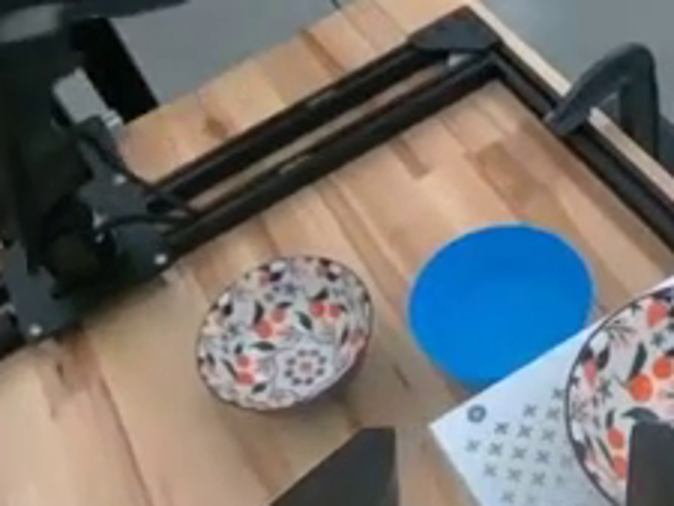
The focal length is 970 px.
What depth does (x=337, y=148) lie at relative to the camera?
801 mm

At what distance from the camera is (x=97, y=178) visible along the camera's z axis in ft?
2.716

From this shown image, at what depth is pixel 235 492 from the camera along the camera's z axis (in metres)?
0.640

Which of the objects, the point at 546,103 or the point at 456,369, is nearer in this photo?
the point at 456,369

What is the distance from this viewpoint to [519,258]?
0.651m

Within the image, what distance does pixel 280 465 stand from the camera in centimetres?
64.3

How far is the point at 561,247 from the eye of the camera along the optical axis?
63.0cm

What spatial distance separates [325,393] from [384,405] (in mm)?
58

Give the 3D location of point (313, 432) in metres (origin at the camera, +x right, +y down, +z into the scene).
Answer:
(-0.014, 0.121, 0.650)

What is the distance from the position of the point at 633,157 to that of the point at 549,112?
85 mm

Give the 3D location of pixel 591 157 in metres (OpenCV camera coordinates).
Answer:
(0.193, -0.072, 0.720)

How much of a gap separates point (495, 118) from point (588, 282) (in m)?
0.219

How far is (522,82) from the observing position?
2.587ft

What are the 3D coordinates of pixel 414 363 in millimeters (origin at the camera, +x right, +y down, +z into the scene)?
(55, 76, 660)

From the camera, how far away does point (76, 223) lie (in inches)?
29.68

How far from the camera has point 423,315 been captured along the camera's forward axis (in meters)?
0.640

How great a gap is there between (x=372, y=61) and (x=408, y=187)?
0.149m

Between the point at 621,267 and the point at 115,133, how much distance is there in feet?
1.594

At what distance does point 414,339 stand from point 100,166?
0.334 meters
